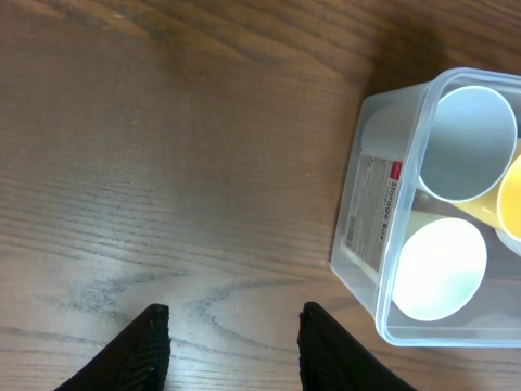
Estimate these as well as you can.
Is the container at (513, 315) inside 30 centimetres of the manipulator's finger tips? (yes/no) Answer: no
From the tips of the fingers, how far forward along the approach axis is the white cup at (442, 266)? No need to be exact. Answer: about 13 centimetres
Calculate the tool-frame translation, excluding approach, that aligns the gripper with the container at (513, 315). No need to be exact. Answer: 32 centimetres right / 22 centimetres down
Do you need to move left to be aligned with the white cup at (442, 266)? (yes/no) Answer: no
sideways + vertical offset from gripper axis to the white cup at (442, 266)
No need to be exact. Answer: 15 centimetres right / 8 centimetres down
